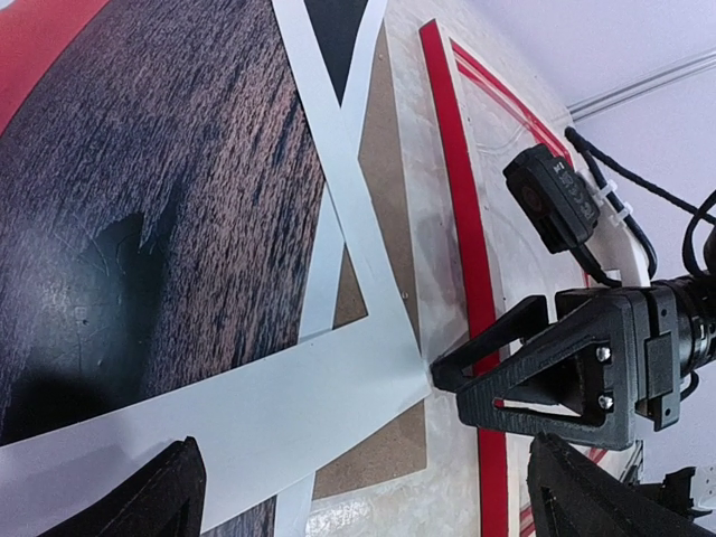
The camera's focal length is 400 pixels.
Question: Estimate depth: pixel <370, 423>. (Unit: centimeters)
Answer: 16.8 cm.

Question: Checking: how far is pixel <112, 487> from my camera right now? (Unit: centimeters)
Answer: 9.3 cm.

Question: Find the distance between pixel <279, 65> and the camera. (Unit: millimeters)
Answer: 184 mm.

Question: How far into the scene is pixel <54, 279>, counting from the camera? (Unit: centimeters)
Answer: 9.8 cm.

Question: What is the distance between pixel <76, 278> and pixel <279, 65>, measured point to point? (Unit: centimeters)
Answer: 14.4 cm.

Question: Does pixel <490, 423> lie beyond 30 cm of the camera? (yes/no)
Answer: No.

